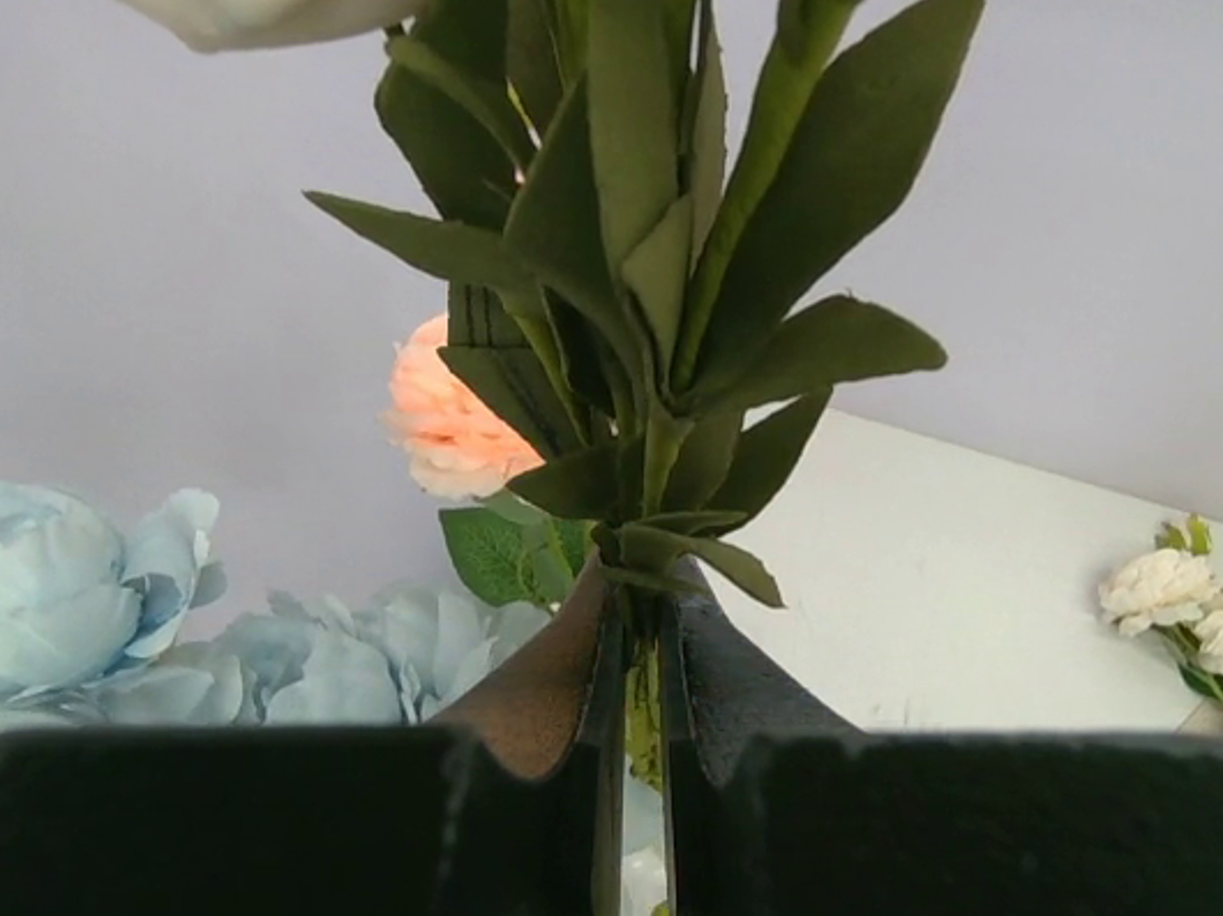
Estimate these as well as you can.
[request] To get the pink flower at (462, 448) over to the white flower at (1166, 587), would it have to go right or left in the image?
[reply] Right.
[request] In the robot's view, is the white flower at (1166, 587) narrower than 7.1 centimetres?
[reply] Yes.
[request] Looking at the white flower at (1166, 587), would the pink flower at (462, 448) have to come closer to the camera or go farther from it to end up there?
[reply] Farther.
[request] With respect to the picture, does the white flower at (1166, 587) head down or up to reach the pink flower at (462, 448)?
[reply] Up.
